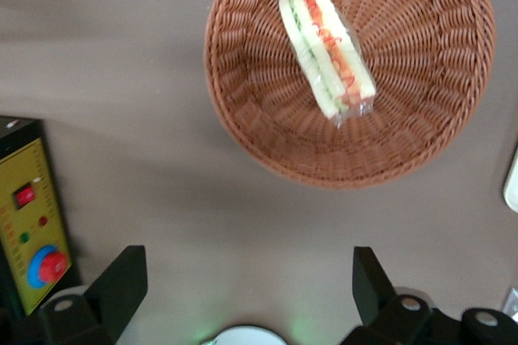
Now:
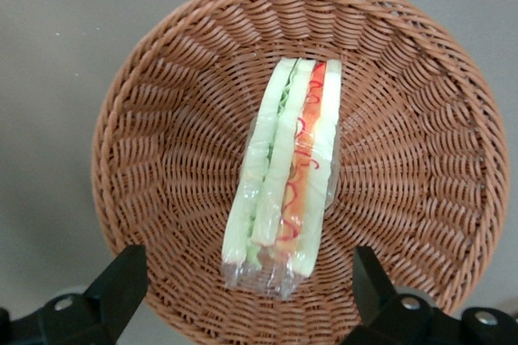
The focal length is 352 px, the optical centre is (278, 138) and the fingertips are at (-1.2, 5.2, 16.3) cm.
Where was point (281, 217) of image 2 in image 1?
[340, 77]
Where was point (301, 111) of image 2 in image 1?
[311, 19]
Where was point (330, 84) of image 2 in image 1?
out of view
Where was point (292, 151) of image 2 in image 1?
[322, 43]
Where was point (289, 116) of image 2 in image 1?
[306, 27]
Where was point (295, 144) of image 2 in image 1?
[321, 38]
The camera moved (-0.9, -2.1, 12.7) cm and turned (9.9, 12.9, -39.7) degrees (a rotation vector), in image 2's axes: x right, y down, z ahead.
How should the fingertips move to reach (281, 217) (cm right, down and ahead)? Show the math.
In image 1: (340, 77)
Lens distortion: small
Without the rotation = (340, 77) rotated by (-9.9, -12.9, 39.7) degrees = (270, 161)
Disparity in y = 161 - 217 = -56 px
Pixels from centre = 161 - 138 = 23 px
Depth = (focal length × move down - pixels from centre × move ahead) / disparity = (352 × (-2.1) - 23 × 12.7) / (-56) = (-739.2 - 292.1) / (-56) = -1031.3 / (-56) = 18.4 cm
Right of the camera = (x - centre x) × depth / focal length = (281 - 278) × 18.4 / 352 = 0.2 cm
Down from the camera = (y - centre y) × depth / focal length = (217 - 138) × 18.4 / 352 = 4.1 cm
From the fingertips = (right, down, depth) - fingertips = (0.2, 4.1, 18.4) - (-1.2, 5.2, 16.3) = (1.4, -1.1, 2.1) cm
Would closing now pinch that exact spot? no
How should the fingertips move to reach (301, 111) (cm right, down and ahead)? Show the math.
In image 1: (311, 19)
Lens distortion: small
Without the rotation = (311, 19) rotated by (-9.9, -12.9, 39.7) degrees = (283, 100)
Disparity in x = 283 - 301 = -18 px
Pixels from centre = 283 - 278 = 5 px
Depth = (focal length × move right - pixels from centre × move ahead) / disparity = (352 × (-0.9) - 5 × 12.7) / (-18) = (-316.8 - 63.5) / (-18) = -380.3 / (-18) = 21.1 cm
Right of the camera = (x - centre x) × depth / focal length = (301 - 278) × 21.1 / 352 = 1.4 cm
Down from the camera = (y - centre y) × depth / focal length = (111 - 138) × 21.1 / 352 = -1.6 cm
From the fingertips = (right, down, depth) - fingertips = (1.4, -1.6, 21.1) - (-1.2, 5.2, 16.3) = (2.6, -6.8, 4.8) cm
Would closing now pinch that exact spot? no
